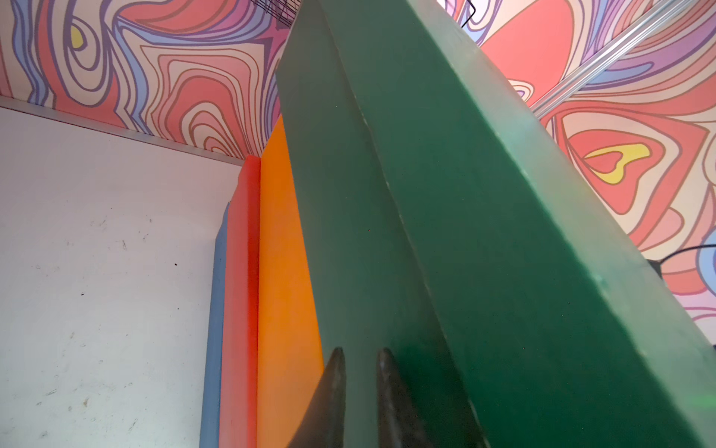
Using depth, how far is the spot at pixel (65,358) from the spot at pixel (335,400)?
=> 44.3cm.
For the spot at pixel (628,47) and the spot at pixel (65,358), whose distance to the camera is larger?
=> The spot at pixel (628,47).
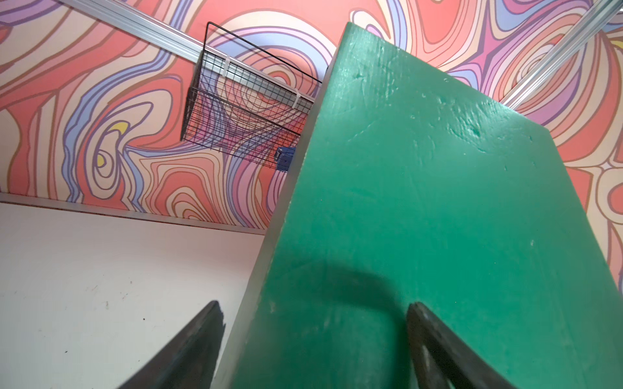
Using depth, how far is the spot at pixel (401,239) from the spot at pixel (110,255)?
=> 65.5cm.
For the spot at pixel (129,288) and the spot at pixel (523,230), whose distance to the camera is larger?
=> The spot at pixel (129,288).
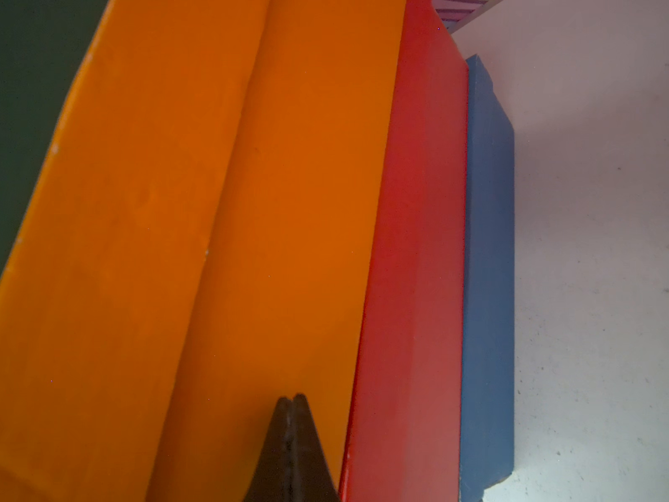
Using depth, how far is the spot at pixel (532,155) from the spot at pixel (284,115)?
=> 34.0cm.
For the spot at pixel (578,142) and the spot at pixel (284,115), whose distance to the camera is larger?
=> The spot at pixel (578,142).
